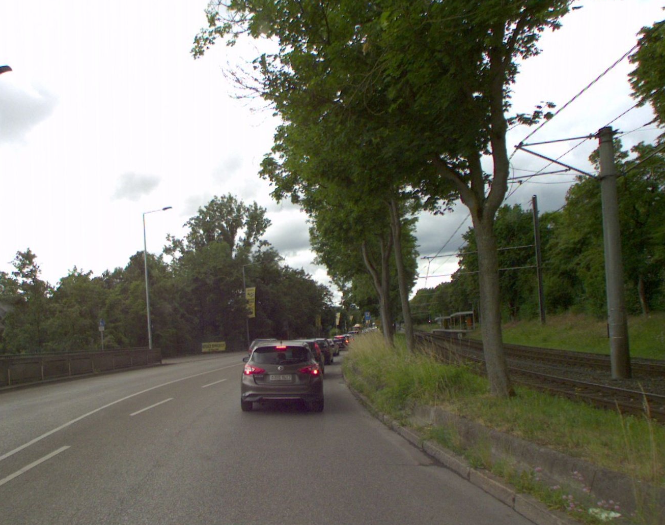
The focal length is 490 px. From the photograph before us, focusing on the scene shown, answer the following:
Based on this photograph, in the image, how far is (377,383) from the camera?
38.7 ft

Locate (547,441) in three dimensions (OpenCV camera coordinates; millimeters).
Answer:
(2170, 1884, 5625)

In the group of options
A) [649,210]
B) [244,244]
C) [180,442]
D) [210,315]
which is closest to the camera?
[180,442]

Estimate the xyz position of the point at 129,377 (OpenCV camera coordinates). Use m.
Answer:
(-8.66, 4.71, 19.32)

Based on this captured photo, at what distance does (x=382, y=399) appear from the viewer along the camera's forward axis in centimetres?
988

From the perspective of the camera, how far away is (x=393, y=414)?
887cm

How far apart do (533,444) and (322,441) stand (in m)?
2.95

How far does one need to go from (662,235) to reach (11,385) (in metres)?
29.3

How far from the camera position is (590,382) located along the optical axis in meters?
14.3

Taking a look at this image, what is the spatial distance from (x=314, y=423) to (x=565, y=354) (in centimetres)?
2105

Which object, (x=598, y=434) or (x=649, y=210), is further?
(x=649, y=210)

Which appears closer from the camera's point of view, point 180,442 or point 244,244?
point 180,442

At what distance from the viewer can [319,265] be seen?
34.9 meters

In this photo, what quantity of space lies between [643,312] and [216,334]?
4653 centimetres

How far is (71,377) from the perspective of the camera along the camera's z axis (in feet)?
57.9

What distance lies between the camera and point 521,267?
54760 mm

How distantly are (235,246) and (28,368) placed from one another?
62846 mm

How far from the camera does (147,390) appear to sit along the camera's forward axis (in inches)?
544

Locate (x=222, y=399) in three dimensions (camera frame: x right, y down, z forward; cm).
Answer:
(-280, 339, 1193)

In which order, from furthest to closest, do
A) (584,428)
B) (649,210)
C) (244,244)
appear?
(244,244) > (649,210) > (584,428)

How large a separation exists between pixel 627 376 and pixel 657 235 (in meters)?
14.7

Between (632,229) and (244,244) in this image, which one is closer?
(632,229)

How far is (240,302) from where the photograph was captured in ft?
184
